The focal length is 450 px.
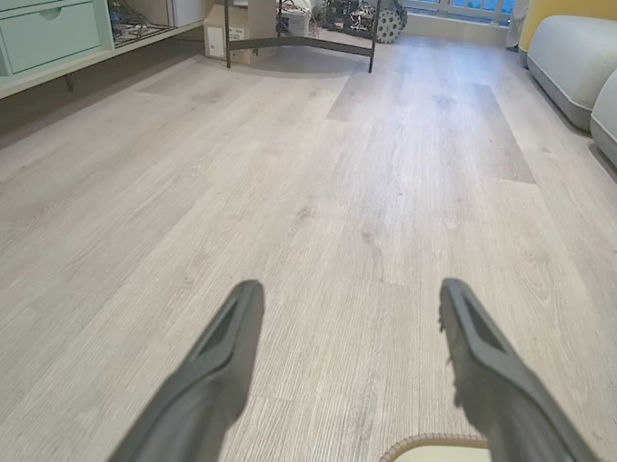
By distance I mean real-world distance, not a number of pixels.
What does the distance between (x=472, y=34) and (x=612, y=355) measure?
10.621ft

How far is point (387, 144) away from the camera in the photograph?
4.897ft

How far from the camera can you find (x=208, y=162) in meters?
1.308

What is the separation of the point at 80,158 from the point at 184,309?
72.3 centimetres

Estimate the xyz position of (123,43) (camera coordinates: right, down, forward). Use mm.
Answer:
(-673, -687, 1700)

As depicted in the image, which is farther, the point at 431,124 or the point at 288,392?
the point at 431,124

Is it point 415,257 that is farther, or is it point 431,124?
point 431,124

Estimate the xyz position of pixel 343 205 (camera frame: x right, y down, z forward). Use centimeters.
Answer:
(8.9, -6.6, 113.5)

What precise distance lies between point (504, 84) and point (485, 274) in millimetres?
1791

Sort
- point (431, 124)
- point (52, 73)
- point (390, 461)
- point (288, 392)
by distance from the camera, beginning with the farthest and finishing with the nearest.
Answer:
point (431, 124)
point (52, 73)
point (288, 392)
point (390, 461)

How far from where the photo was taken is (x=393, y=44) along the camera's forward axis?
2962mm

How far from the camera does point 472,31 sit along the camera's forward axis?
3.333 m

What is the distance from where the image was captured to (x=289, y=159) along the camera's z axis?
4.413ft

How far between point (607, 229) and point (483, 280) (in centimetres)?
48.4

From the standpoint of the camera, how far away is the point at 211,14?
215.4 cm

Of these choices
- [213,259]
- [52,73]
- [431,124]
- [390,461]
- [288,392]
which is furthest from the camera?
[431,124]

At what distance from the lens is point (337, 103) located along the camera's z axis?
1.830 metres

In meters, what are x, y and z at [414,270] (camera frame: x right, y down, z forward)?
(0.223, 0.082, 0.922)

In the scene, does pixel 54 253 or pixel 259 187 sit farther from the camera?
pixel 259 187

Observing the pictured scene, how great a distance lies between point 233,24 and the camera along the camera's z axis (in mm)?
2127

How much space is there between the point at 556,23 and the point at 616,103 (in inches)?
40.76

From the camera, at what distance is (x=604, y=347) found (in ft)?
2.447

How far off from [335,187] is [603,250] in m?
0.702
